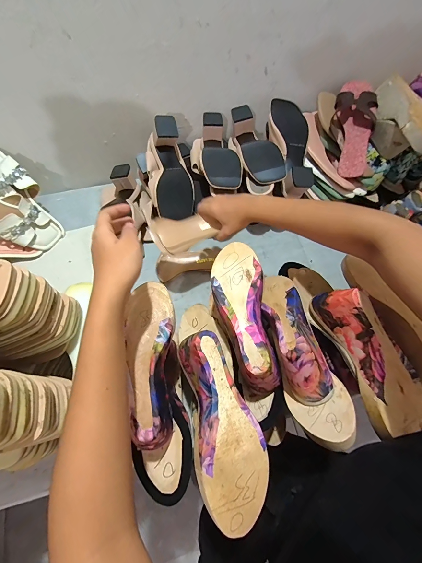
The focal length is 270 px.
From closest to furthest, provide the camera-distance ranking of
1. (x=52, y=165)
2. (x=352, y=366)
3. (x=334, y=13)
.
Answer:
(x=352, y=366) → (x=334, y=13) → (x=52, y=165)

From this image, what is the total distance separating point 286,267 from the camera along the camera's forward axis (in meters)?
0.55

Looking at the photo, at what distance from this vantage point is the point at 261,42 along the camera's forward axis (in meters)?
0.55

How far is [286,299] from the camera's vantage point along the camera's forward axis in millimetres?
423

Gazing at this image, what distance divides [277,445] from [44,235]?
0.69 metres

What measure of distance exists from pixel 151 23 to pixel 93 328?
0.57 m

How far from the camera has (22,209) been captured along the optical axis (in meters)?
0.60

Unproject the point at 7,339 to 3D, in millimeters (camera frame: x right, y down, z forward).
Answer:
(-237, 68, 312)

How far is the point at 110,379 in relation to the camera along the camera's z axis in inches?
9.80

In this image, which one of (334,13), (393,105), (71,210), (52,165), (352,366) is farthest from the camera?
(71,210)

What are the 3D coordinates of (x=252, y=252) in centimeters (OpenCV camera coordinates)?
(6.6, -4.5, 42.2)

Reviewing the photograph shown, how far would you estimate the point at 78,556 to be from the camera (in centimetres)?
19.0

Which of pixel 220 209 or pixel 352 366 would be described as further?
pixel 220 209

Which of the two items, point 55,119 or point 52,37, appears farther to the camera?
point 55,119

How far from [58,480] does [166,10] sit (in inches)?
27.25

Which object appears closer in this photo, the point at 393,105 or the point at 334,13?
the point at 334,13

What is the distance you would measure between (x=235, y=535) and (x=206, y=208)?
0.46 meters

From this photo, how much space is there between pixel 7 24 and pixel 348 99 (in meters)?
0.69

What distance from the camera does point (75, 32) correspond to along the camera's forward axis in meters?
0.47

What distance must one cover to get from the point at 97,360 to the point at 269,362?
204 mm

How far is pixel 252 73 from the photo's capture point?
601 millimetres

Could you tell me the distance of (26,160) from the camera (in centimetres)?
65.3

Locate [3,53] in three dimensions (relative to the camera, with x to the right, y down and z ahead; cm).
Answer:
(-36.7, -40.4, 47.4)
